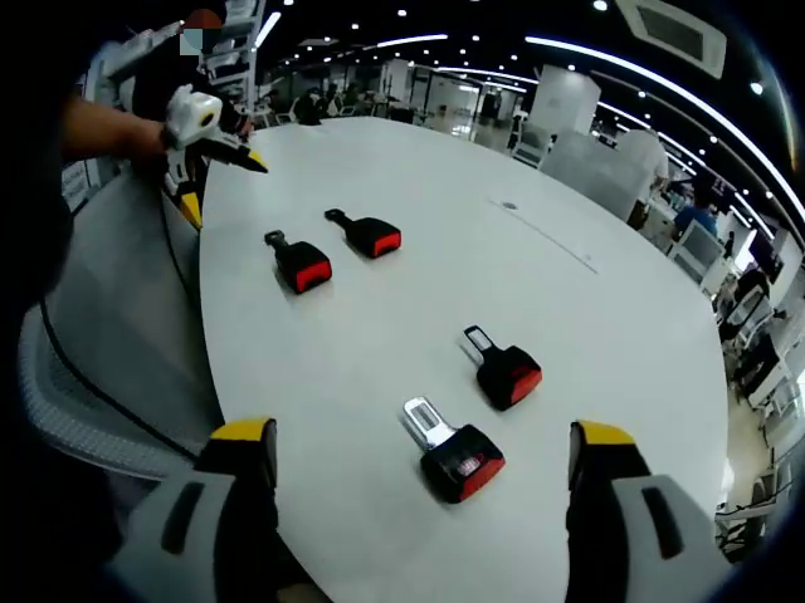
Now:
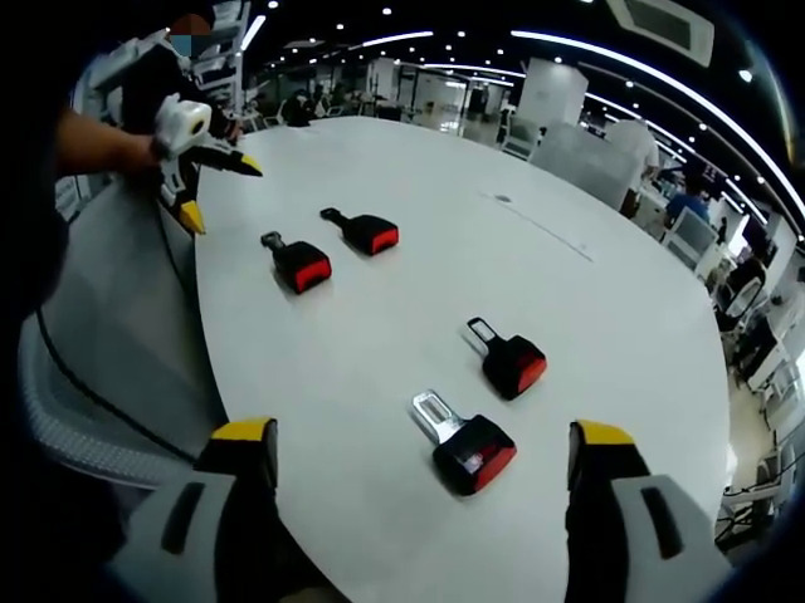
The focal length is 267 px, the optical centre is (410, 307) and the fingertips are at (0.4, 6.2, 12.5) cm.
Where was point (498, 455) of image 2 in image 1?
[486, 465]
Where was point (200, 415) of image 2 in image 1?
[200, 412]
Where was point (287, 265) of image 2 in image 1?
[288, 265]
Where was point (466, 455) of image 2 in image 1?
[454, 463]
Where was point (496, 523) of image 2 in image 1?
[483, 532]
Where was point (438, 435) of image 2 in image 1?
[427, 442]
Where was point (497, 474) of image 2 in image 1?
[484, 484]
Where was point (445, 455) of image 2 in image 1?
[433, 463]
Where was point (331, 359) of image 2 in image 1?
[328, 361]
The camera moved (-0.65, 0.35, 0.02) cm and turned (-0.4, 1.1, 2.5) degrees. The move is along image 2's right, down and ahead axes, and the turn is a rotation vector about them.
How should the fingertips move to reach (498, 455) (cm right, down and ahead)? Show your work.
In image 1: (486, 465)
Lens distortion: large, but it has little effect on this depth
With the camera's turn undone = (486, 465) rotated by (0.4, -1.1, -2.5) degrees = (487, 458)
Shift in x = 487 - 498 = -11 px
Pixels from centre = 487 - 410 = 77 px
Depth = (focal length * move right - pixels from centre * move ahead) / shift = (267 * (-0.65) - 77 * 0.02) / (-11) = (-173.55 - 1.54) / (-11) = -175.09 / (-11) = 15.9 cm
Right of the camera: about 6.2 cm
Down from the camera: about 10.4 cm
Offset = (right, down, depth) - fingertips = (6.2, 10.4, 15.9) - (0.4, 6.2, 12.5) = (5.8, 4.2, 3.4) cm
Would closing now pinch that exact spot? no
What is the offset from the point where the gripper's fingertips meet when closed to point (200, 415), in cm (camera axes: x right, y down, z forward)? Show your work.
In image 1: (200, 412)
Lens distortion: too large to triangulate
Depth: about 16.0 cm
Right of the camera: about -17.9 cm
Down from the camera: about 9.2 cm
Offset = (right, down, depth) - fingertips = (-17.9, 9.2, 16.0) - (0.4, 6.2, 12.5) = (-18.3, 3.0, 3.5) cm
Would closing now pinch that exact spot? no
